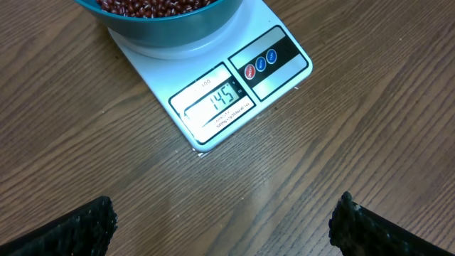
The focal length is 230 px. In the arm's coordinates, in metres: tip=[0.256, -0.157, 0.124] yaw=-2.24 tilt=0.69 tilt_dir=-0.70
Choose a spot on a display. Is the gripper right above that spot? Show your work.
Display: pixel (217, 102)
Where the gripper would land: (223, 195)
Gap right in the image ≈ -0.007 m
Gap up in the image ≈ 0.088 m
Image right, in the arm's axes = (cos(yaw), sin(yaw)) = (cos(-2.24), sin(-2.24)) = (-0.620, -0.784)
Image up, in the arm's axes = (-sin(yaw), cos(yaw)) = (0.784, -0.620)
Move = gap right × image right + gap up × image up = -0.007 × (-0.620, -0.784) + 0.088 × (0.784, -0.620) = (0.073, -0.049) m
Goal = tip + move = (0.256, -0.157) + (0.073, -0.049) = (0.329, -0.206) m
Distance to move = √(0.073² + (-0.049)²) = 0.088 m
Lined up (within 0.02 m)? 0.088 ≥ 0.02, so no
